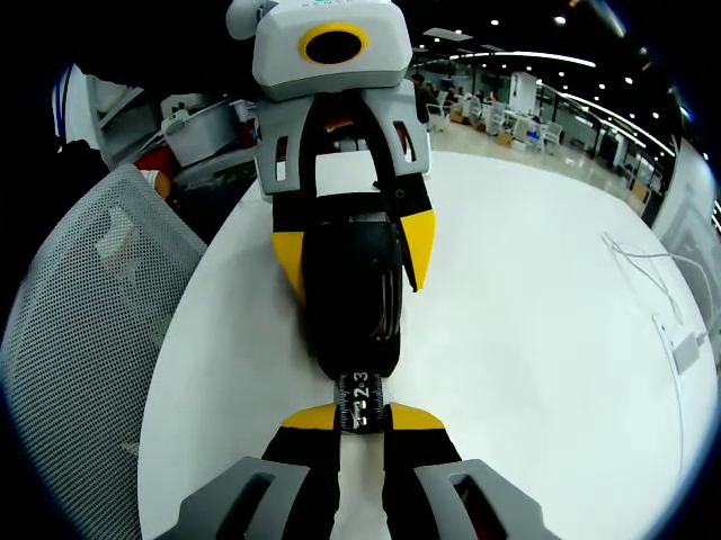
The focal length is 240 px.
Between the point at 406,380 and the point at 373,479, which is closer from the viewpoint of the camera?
the point at 373,479

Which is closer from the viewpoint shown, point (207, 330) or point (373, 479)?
point (373, 479)

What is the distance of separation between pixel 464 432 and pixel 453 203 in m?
0.250

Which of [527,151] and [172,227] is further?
[527,151]

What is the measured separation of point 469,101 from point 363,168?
436.6 cm

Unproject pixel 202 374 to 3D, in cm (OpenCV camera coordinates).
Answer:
(-11.9, 6.5, 13.7)

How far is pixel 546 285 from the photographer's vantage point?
0.571 feet

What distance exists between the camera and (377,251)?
0.103 metres

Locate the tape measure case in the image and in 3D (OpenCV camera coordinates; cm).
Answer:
(352, 293), at (-0.5, 0.3, 10.7)

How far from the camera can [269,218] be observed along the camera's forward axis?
270mm

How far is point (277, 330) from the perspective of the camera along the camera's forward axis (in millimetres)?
165

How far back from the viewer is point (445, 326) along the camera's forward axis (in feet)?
0.515

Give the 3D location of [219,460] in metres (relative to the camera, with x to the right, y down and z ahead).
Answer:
(-0.090, 0.109, 0.097)

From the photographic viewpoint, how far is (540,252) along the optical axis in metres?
0.203

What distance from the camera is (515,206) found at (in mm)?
267

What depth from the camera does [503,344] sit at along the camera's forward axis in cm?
14.3

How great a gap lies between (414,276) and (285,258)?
0.077 meters

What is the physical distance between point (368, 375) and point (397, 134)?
137 mm

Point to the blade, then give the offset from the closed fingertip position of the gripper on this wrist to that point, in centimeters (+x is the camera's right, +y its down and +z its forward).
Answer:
[362, 396], offset (-0.5, -0.3, -0.9)
